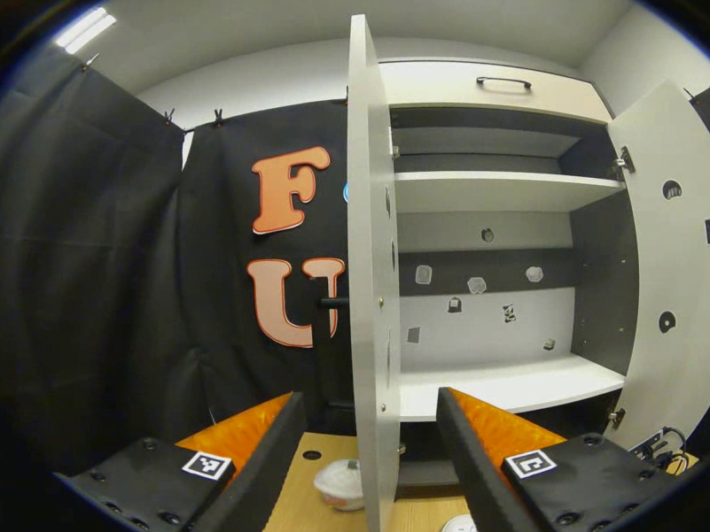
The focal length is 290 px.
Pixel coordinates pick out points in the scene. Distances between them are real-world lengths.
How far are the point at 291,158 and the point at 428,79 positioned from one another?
56.2 cm

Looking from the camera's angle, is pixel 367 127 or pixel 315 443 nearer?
pixel 367 127

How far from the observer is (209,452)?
7.6cm

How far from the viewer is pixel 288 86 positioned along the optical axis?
3.486 ft

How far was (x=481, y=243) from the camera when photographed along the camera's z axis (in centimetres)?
63.1

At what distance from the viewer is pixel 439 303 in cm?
65.0

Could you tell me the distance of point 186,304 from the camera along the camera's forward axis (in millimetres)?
856

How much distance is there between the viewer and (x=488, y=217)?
62.4 cm

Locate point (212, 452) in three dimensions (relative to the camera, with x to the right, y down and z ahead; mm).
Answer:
(-57, 82, 76)

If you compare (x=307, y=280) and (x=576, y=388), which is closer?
(x=576, y=388)

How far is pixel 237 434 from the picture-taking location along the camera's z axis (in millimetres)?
96

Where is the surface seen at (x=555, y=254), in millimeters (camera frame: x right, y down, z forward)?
(514, -33, 597)

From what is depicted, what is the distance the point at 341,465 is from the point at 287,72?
171.8 cm

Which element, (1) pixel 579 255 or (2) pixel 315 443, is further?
(2) pixel 315 443

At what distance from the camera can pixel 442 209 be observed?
24.08 inches

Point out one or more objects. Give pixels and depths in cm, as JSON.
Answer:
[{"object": "tall white two-door shoe cabinet", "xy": [504, 207], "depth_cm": 58.0}]

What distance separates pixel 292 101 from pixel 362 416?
132.9 cm

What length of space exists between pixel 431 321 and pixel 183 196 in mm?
977
